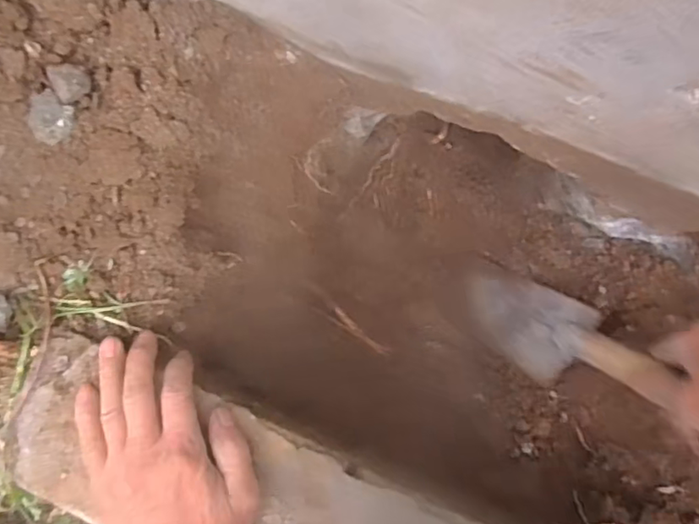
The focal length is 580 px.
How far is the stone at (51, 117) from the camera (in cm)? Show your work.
Opposite edges: (48, 88), (48, 145)
Real span ≈ 4.2 cm
Span in pixels = 145 - 88 = 57 px
Depth = focal length × real span / span in pixels = 580 × 4.2 / 57 = 42.7 cm
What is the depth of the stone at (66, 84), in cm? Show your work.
Opposite edges: (47, 83), (92, 83)
Real span ≈ 3.3 cm
Span in pixels = 92 - 47 = 45 px
Depth = focal length × real span / span in pixels = 580 × 3.3 / 45 = 42.5 cm
